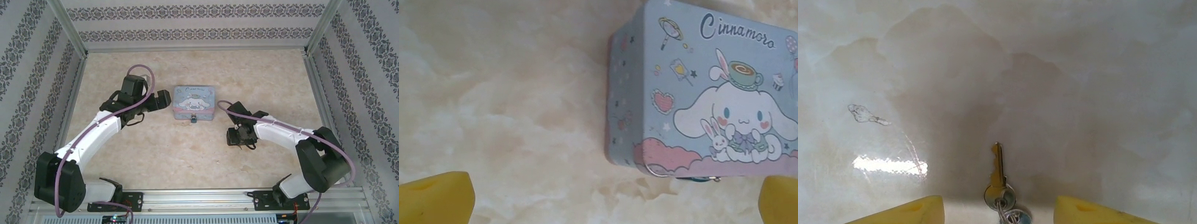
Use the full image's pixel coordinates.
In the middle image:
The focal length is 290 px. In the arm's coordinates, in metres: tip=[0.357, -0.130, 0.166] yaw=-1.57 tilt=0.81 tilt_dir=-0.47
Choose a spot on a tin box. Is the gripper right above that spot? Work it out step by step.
Tin box: at (715, 95)
Where the gripper would land: (534, 168)
Gap right in the image: about 0.115 m
Gap up in the image: about 0.054 m
Image right, in the arm's axes = (cos(yaw), sin(yaw)) = (cos(-1.57), sin(-1.57)) = (0.001, -1.000)
Image up, in the arm's axes = (-sin(yaw), cos(yaw)) = (1.000, 0.001)
Move = gap right * image right + gap up * image up = 0.115 * (0.001, -1.000) + 0.054 * (1.000, 0.001) = (0.054, -0.115) m
Goal = tip + move = (0.357, -0.130) + (0.054, -0.115) = (0.411, -0.245) m
Length of the move = sqrt(0.054^2 + (-0.115)^2) = 0.127 m
Lined up (within 0.02 m)? 0.127 >= 0.02, so no
